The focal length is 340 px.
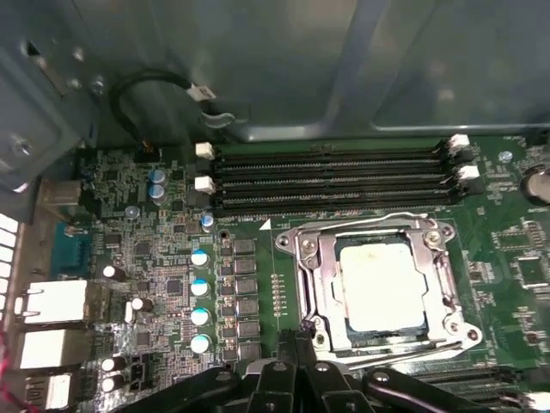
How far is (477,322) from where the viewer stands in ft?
0.59

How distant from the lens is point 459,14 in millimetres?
135

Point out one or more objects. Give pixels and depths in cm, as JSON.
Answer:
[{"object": "cpu", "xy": [378, 289], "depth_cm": 17.6}, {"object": "green motherboard", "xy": [171, 258], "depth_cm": 18.2}]

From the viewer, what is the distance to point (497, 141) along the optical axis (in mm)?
222

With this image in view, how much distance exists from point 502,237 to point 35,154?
240mm

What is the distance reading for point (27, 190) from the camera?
151 mm

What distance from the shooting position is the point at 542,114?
0.21 m

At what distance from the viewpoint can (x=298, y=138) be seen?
21.2cm

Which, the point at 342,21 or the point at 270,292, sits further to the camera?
the point at 270,292

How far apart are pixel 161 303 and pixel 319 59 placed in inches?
5.57

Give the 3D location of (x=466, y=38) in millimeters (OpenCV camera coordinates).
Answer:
(84, -75, 146)

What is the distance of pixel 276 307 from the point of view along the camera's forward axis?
0.18 metres

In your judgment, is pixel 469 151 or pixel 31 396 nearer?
pixel 31 396

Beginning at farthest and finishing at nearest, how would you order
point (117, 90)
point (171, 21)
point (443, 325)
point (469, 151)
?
point (469, 151) > point (443, 325) > point (117, 90) > point (171, 21)

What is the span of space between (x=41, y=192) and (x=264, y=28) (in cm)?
12.7

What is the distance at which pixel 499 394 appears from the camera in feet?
0.54

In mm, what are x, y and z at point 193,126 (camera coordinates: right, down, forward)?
(-45, -48, 190)

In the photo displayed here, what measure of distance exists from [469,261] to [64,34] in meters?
0.22
